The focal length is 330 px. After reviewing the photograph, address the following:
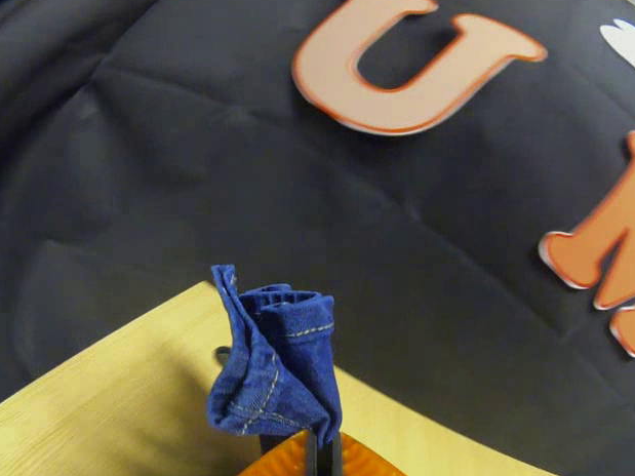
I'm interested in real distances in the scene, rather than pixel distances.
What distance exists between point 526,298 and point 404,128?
12.81 inches

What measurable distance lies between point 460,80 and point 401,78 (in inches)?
3.10

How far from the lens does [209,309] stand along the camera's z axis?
0.502 meters

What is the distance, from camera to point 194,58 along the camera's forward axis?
39.8 cm

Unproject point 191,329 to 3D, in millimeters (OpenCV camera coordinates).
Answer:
(-183, 143, 429)

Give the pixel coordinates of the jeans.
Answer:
(276, 366)

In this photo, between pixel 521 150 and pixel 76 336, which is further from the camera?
pixel 76 336

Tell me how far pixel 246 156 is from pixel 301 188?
9.7 cm

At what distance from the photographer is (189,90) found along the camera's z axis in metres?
0.419

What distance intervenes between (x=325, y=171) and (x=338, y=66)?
0.182 metres

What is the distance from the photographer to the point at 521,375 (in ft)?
1.468

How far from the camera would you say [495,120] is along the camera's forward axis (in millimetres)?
363

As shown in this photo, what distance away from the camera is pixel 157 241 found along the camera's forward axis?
1.602 ft

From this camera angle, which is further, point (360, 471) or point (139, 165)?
point (139, 165)

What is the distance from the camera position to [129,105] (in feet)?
1.351

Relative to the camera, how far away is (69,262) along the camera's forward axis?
418 mm

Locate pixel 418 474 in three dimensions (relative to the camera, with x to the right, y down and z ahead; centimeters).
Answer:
(14.5, 37.2, 33.2)

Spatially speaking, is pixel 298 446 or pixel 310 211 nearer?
pixel 298 446
